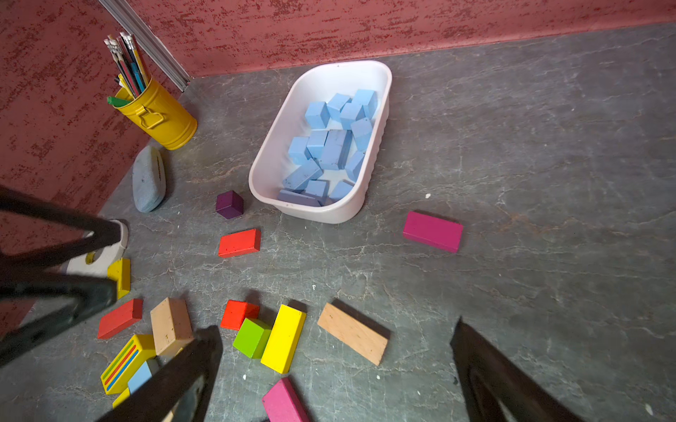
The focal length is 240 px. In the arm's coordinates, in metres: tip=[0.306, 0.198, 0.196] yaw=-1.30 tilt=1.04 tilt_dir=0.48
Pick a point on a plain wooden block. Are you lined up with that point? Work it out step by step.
Plain wooden block: pixel (343, 327)
Going straight down, the gripper lands at: (392, 354)
Error right in the picture: about -0.047 m
Error up in the picture: about 0.022 m
Picture right, in the arm's axes = (cos(yaw), sin(yaw)) = (cos(-1.30), sin(-1.30)) = (0.267, -0.964)
Picture up, in the arm's axes = (-sin(yaw), cos(yaw)) = (0.964, 0.267)
Move = error right * picture right + error up * picture up = -0.047 * (0.267, -0.964) + 0.022 * (0.964, 0.267) = (0.009, 0.051) m
Goal = tip + move = (0.306, 0.198) + (0.009, 0.051) = (0.315, 0.249) m
Distance to move = sqrt(0.009^2 + 0.051^2) = 0.052 m
Lined up (within 0.02 m)? 0.052 >= 0.02, so no
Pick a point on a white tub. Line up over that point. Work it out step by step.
White tub: pixel (348, 76)
Going straight down, the gripper lands at: (392, 354)
Error right in the picture: about -0.021 m
Error up in the picture: about 0.364 m
Picture right, in the arm's axes = (cos(yaw), sin(yaw)) = (cos(-1.30), sin(-1.30)) = (0.267, -0.964)
Picture up, in the arm's axes = (-sin(yaw), cos(yaw)) = (0.964, 0.267)
Move = error right * picture right + error up * picture up = -0.021 * (0.267, -0.964) + 0.364 * (0.964, 0.267) = (0.345, 0.117) m
Goal = tip + move = (0.306, 0.198) + (0.345, 0.117) = (0.651, 0.315) m
Distance to move = sqrt(0.345^2 + 0.117^2) = 0.364 m
Already lined up (within 0.02 m)? 0.364 >= 0.02, so no
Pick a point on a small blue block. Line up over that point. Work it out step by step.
Small blue block: pixel (318, 112)
Going straight down, the gripper lands at: (392, 354)
Error right in the picture: about -0.080 m
Error up in the picture: about 0.325 m
Picture right, in the arm's axes = (cos(yaw), sin(yaw)) = (cos(-1.30), sin(-1.30)) = (0.267, -0.964)
Picture up, in the arm's axes = (-sin(yaw), cos(yaw)) = (0.964, 0.267)
Move = error right * picture right + error up * picture up = -0.080 * (0.267, -0.964) + 0.325 * (0.964, 0.267) = (0.292, 0.164) m
Goal = tip + move = (0.306, 0.198) + (0.292, 0.164) = (0.598, 0.362) m
Distance to move = sqrt(0.292^2 + 0.164^2) = 0.335 m
Already lined up (within 0.02 m)? 0.335 >= 0.02, so no
